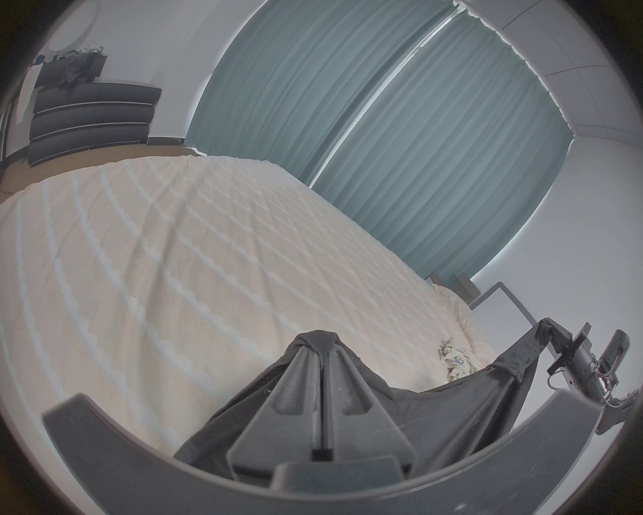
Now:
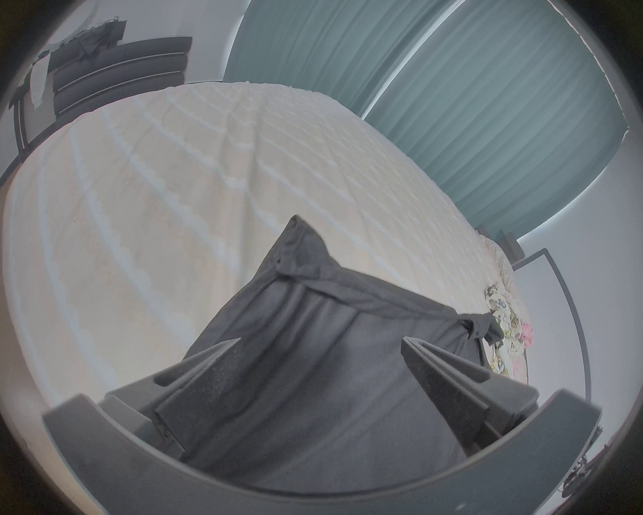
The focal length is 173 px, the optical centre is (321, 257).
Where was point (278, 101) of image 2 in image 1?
[214, 179]
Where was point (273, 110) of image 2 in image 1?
[204, 193]
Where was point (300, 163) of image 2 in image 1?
[213, 267]
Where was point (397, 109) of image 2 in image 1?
[343, 173]
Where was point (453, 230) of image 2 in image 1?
[399, 294]
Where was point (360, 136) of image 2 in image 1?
[299, 210]
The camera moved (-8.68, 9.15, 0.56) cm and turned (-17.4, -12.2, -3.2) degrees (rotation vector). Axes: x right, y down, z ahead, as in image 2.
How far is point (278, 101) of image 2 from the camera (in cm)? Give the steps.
In image 1: (214, 179)
Lens distortion: too large to triangulate
Depth by eye ~ 43.0 cm
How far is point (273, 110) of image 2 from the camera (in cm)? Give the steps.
In image 1: (204, 193)
Lens distortion: too large to triangulate
Depth by eye ~ 37.5 cm
